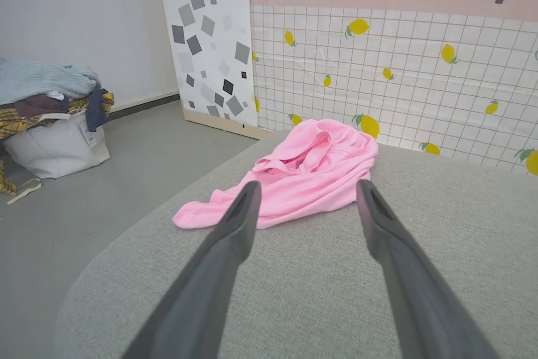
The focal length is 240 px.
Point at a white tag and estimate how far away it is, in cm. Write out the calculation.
Pixel: (89, 136)
Edge pixels: (81, 122), (94, 145)
Span in the image = √((94 − 81)² + (145 − 122)²) = 26 px
Actual span ≈ 10.9 cm
Distance = focal length × actual span / span in the image = 240 × 10.9 / 26 = 100.6 cm
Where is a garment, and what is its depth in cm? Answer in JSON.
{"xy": [311, 172], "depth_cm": 33.3}
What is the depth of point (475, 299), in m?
0.216
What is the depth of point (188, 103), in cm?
141.4
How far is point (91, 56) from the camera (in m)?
1.320
